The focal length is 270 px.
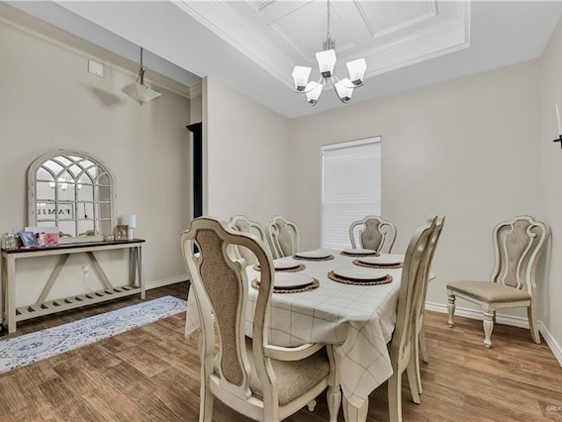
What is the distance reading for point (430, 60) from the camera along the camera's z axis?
8.81 ft

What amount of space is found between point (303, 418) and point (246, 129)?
3197 mm

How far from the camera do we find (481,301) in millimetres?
2250

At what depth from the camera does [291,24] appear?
2.63m

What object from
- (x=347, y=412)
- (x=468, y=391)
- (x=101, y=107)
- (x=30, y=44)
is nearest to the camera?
(x=347, y=412)

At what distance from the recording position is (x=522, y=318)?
2.59 m

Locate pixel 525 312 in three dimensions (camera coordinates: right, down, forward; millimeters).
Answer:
(2418, 1002, 2575)

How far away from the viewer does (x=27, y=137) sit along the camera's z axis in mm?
2961

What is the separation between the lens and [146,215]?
4030mm

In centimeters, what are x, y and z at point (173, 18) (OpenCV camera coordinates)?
(-88, -157, 219)

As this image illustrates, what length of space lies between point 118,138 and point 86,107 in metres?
0.48

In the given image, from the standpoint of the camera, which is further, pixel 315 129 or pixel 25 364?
pixel 315 129

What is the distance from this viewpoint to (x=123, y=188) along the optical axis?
148 inches

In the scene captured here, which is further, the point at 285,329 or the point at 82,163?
the point at 82,163

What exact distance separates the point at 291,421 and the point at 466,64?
3.51 m

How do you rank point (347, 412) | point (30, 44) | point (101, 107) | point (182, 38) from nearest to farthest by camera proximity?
point (347, 412) < point (182, 38) < point (30, 44) < point (101, 107)

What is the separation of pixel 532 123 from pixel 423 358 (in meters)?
2.50

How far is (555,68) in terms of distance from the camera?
218 cm

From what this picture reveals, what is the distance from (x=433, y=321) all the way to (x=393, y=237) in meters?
0.99

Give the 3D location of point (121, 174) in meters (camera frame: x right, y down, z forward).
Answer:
(-2.21, -0.50, 3.72)

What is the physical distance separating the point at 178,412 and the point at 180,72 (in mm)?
3921

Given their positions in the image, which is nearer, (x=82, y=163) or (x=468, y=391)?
(x=468, y=391)

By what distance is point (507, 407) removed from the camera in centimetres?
151
